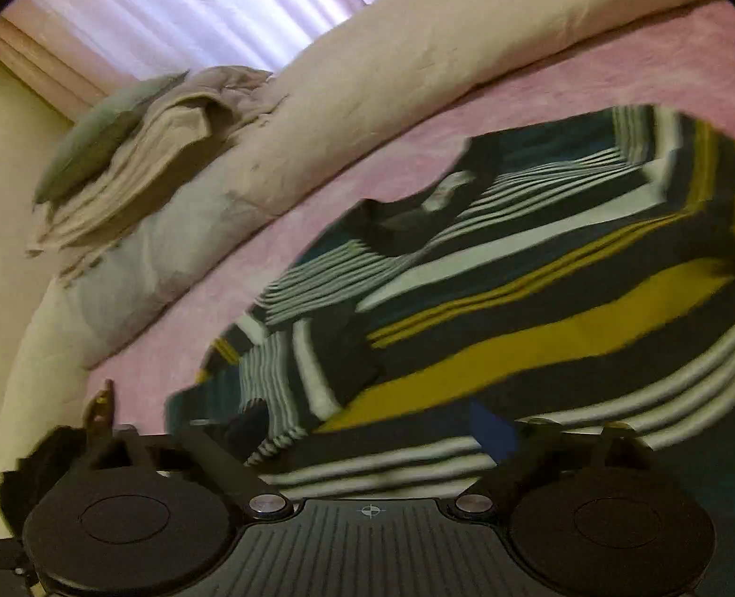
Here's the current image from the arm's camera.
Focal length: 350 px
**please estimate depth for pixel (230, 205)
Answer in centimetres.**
approximately 50.9 centimetres

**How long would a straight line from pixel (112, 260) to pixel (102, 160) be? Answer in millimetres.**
approximately 256 millimetres

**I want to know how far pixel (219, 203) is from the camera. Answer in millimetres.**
approximately 512 millimetres

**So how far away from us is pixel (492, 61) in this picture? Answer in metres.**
approximately 0.351 metres

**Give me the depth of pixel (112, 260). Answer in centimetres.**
approximately 63.7 centimetres

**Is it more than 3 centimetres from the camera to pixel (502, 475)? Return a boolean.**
true

